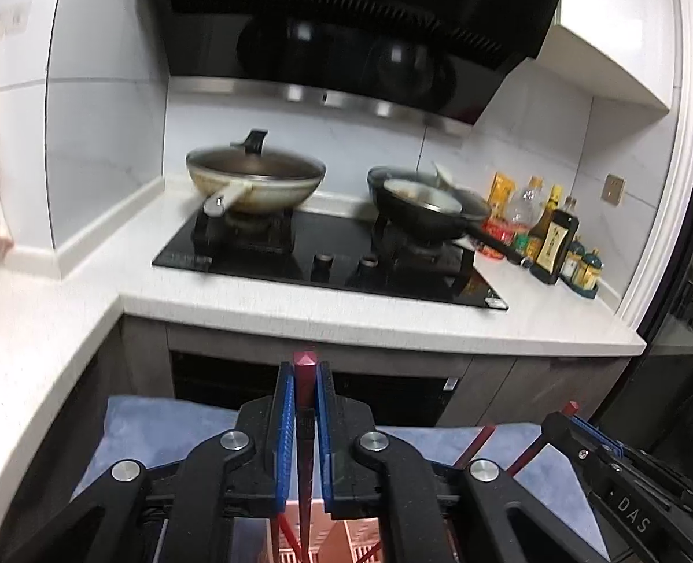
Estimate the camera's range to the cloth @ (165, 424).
38.9 centimetres
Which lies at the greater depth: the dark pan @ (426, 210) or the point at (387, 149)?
the point at (387, 149)
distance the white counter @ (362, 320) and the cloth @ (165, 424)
35.9 centimetres
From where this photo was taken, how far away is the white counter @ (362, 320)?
61.0 centimetres
